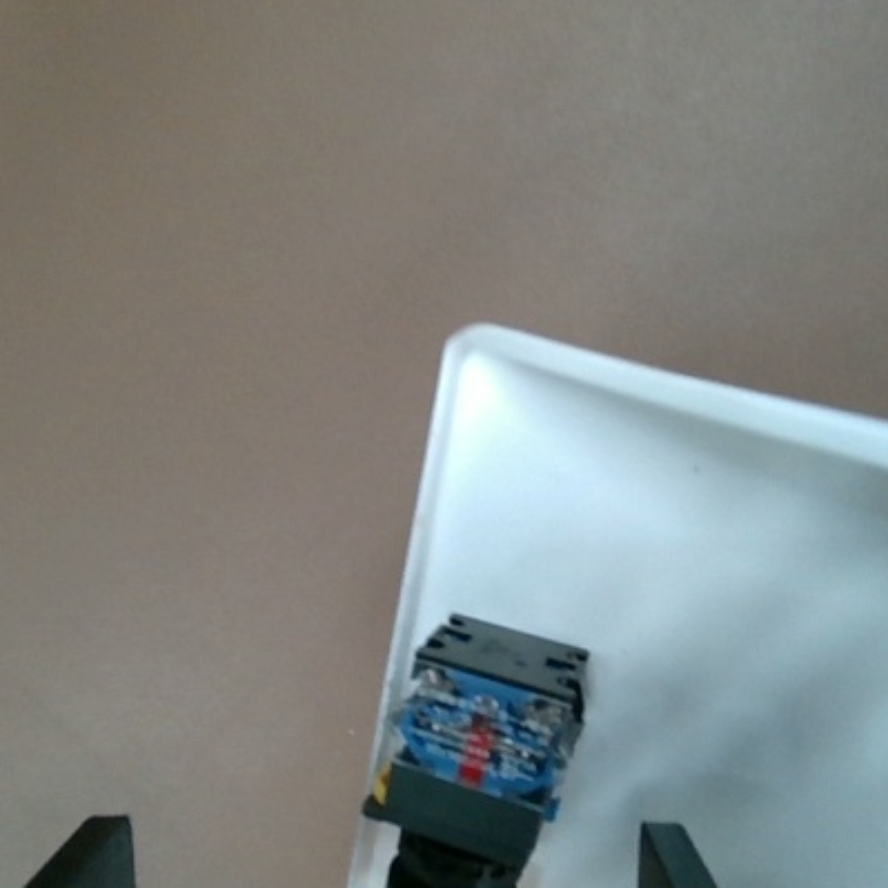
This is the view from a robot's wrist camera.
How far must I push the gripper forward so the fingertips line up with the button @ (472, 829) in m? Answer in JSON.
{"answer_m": 0.009}
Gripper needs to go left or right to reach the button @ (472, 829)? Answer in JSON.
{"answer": "right"}
